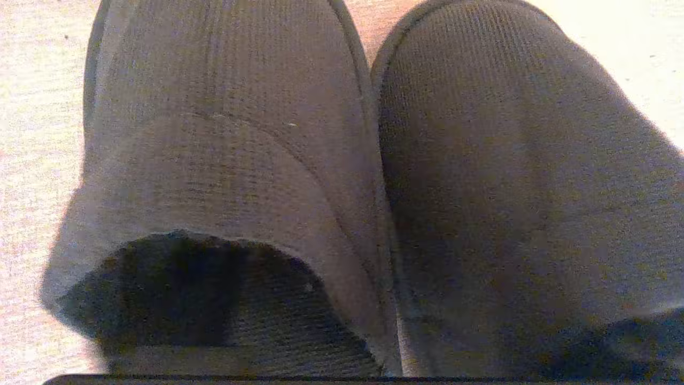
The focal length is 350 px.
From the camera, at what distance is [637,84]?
0.614ft

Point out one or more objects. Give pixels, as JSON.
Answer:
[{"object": "slippers", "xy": [373, 187]}]

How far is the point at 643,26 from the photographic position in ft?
0.641

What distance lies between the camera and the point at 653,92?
18.7cm

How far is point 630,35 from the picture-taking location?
0.192m

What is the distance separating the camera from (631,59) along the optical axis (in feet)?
0.622

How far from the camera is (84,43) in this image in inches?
5.30

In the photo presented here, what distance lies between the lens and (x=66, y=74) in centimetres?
13.2

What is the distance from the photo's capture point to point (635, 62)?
190mm
